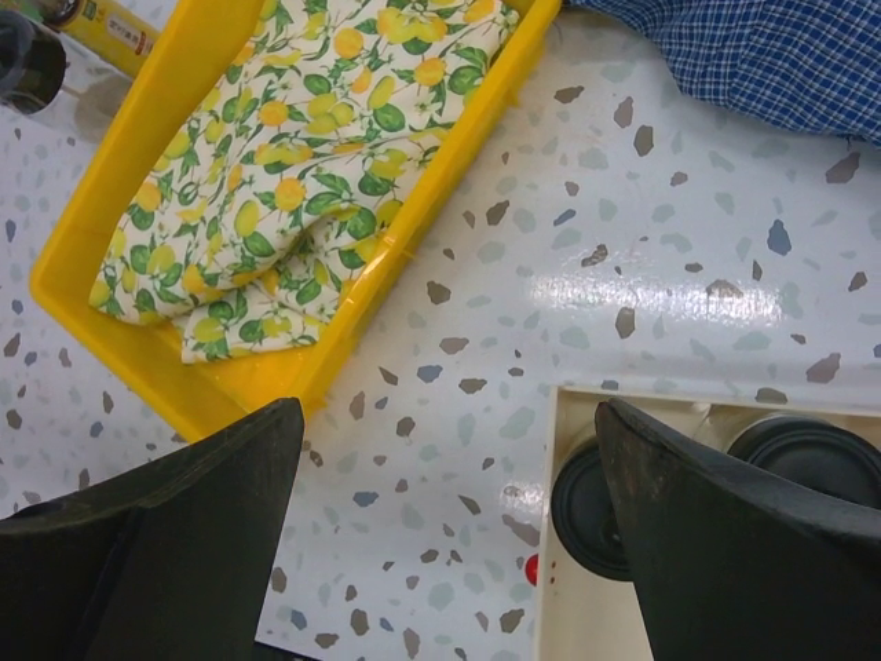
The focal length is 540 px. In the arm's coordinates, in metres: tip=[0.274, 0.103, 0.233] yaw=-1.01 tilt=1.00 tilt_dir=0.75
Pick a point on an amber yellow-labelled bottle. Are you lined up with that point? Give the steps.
Amber yellow-labelled bottle: pixel (102, 26)
Going straight down, the gripper lands at: (544, 396)
Offset right in the picture ~ -0.289 m
Offset up in the picture ~ 0.257 m
Picture right, in the arm's axes = (cos(yaw), sin(yaw)) = (cos(-1.01), sin(-1.01)) = (0.532, -0.847)
Picture up, in the arm's axes = (-sin(yaw), cos(yaw)) = (0.847, 0.532)
Move = offset right * picture right + offset up * picture up = -0.289 * (0.532, -0.847) + 0.257 * (0.847, 0.532) = (0.064, 0.382) m
New position = tip + move = (0.274, 0.103) + (0.064, 0.382) = (0.338, 0.485) m
Distance to move = sqrt(0.064**2 + 0.382**2) = 0.387 m
Lined up (within 0.02 m)? 0.387 >= 0.02, so no
